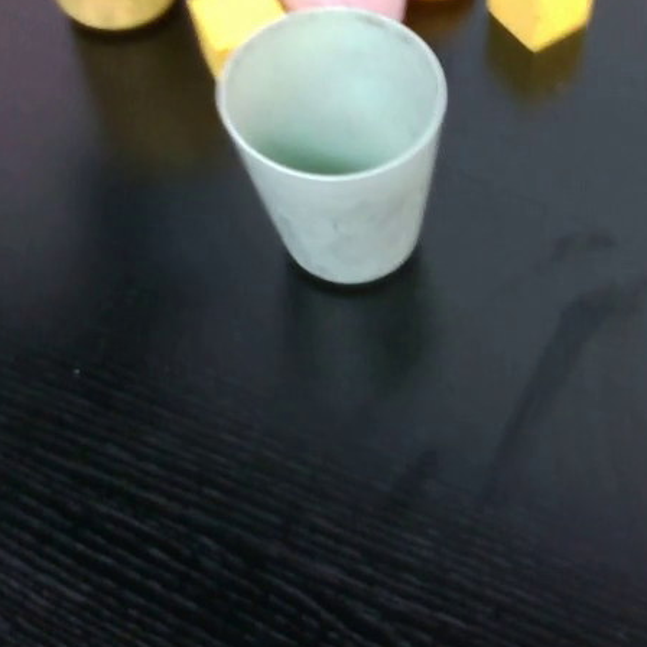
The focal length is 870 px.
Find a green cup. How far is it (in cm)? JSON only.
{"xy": [335, 135], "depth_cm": 36.9}
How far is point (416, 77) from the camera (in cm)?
32.4
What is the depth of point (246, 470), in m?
0.337
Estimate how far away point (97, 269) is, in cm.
37.7
